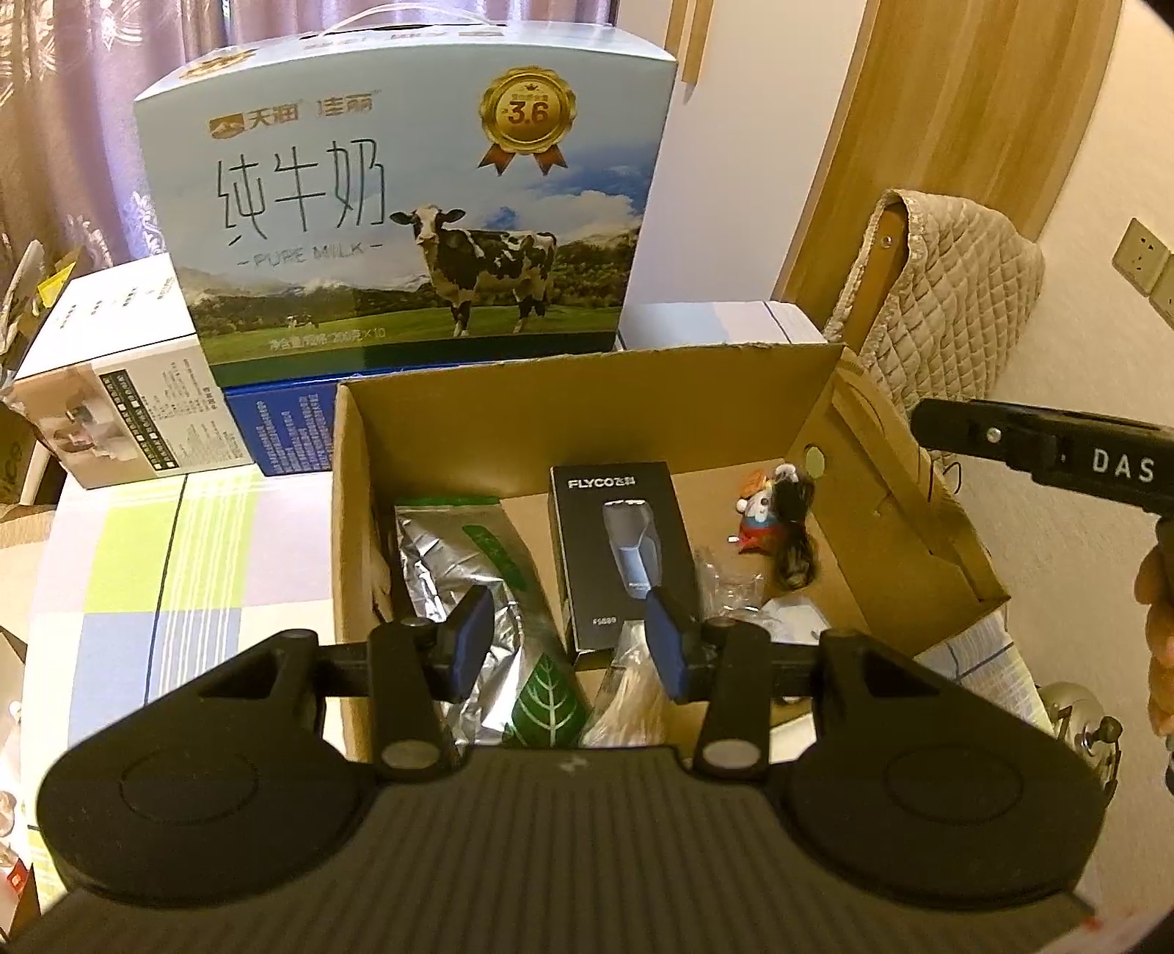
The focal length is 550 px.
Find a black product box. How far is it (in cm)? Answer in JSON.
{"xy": [621, 541], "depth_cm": 32.7}
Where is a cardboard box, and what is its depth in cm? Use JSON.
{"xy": [907, 574], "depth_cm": 31.0}
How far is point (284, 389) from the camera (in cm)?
31.8
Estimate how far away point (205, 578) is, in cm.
31.7
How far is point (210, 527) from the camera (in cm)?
34.1
